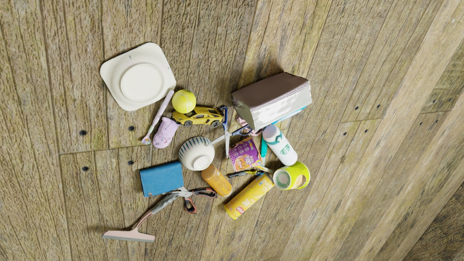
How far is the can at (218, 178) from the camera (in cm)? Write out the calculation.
Edge pixels: (205, 169), (230, 194)
Physical span across the line of sight ≈ 12.6 cm
Span in pixels = √((230 - 205)² + (194 - 169)²) = 35 px
Focal length ≈ 330 px
Depth = focal length · physical span / span in pixels = 330 · 12.6 / 35 = 118.8 cm
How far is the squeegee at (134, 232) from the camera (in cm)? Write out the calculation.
Edge pixels: (102, 238), (179, 192)
Physical span across the line of sight ≈ 30.4 cm
Span in pixels = √((179 - 102)² + (238 - 192)²) = 90 px
Depth = focal length · physical span / span in pixels = 330 · 30.4 / 90 = 111.5 cm
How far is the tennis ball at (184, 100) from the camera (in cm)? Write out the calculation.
Edge pixels: (171, 101), (196, 101)
Physical span across the line of sight ≈ 6.8 cm
Span in pixels = 196 - 171 = 25 px
Depth = focal length · physical span / span in pixels = 330 · 6.8 / 25 = 89.8 cm
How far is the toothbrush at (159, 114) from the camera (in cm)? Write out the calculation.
Edge pixels: (174, 91), (144, 144)
Physical span across the line of sight ≈ 17.0 cm
Span in pixels = √((174 - 144)² + (144 - 91)²) = 61 px
Depth = focal length · physical span / span in pixels = 330 · 17.0 / 61 = 92.0 cm
